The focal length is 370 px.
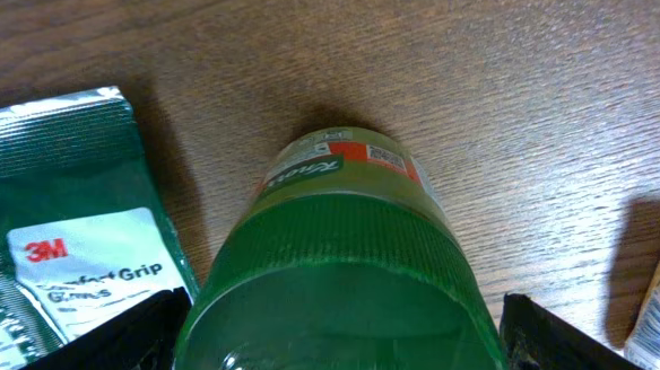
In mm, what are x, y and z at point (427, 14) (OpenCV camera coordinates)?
(32, -57, 120)

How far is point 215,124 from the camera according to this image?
139 millimetres

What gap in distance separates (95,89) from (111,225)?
5.1cm

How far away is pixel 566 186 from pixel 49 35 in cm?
20.0

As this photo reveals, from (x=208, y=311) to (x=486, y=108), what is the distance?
11.3 cm

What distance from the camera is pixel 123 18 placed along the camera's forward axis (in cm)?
12.6

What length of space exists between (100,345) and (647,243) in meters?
0.19

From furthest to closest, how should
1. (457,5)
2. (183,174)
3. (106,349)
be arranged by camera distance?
(183,174) → (457,5) → (106,349)

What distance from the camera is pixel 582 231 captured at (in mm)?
149

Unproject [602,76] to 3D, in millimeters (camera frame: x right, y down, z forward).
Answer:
(95, -38, 124)

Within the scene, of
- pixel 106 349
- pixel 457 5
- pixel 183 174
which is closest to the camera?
pixel 106 349

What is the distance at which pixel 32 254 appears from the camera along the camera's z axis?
0.486 feet

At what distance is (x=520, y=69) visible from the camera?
0.12m

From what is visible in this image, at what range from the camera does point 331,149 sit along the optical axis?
106 millimetres

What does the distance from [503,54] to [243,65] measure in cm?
9.0

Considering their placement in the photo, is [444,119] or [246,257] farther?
[444,119]

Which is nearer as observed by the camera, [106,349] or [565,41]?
[106,349]

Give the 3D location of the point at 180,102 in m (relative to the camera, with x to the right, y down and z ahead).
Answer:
(-0.056, -0.031, 0.136)

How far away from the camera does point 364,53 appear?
0.13 m

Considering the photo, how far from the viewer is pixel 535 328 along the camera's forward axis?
0.07 m

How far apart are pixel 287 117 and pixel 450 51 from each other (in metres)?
0.06

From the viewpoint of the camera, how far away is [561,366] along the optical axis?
2.50 inches

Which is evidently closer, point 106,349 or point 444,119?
point 106,349
